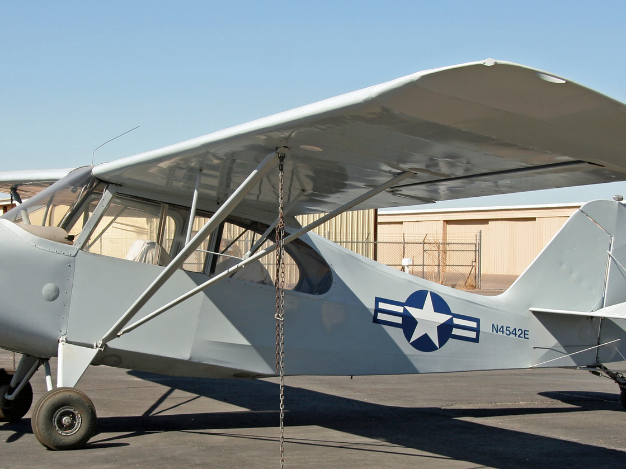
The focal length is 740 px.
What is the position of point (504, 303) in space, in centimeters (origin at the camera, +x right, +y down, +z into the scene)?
(237, 86, 936)

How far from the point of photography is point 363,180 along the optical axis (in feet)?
22.0

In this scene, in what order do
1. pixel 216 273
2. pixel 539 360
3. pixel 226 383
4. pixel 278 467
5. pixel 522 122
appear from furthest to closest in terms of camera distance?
pixel 226 383
pixel 539 360
pixel 216 273
pixel 278 467
pixel 522 122

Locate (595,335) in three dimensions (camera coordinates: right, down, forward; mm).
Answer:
(3630, 1308, 9803)

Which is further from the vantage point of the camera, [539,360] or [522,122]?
[539,360]

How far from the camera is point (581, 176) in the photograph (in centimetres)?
583

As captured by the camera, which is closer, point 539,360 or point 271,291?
point 271,291

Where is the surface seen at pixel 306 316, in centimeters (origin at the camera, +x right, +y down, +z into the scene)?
(-7, 89, 800)

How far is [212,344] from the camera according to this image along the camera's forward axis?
7492mm

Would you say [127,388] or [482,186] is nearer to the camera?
[482,186]

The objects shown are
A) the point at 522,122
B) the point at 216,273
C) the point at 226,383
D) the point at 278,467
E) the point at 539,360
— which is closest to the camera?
the point at 522,122

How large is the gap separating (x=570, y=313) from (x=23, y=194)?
7510 mm

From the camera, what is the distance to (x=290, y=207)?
753cm

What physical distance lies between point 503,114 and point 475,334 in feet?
16.5

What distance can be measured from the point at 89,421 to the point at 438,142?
392 centimetres

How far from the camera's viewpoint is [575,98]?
4163 millimetres

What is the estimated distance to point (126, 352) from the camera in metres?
7.06

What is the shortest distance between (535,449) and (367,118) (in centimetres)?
423

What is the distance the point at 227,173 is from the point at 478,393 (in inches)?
240

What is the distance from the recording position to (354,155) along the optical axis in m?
5.84

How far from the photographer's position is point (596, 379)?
42.6 ft

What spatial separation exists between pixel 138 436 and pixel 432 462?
9.45 feet

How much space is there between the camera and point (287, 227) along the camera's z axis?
8.25m
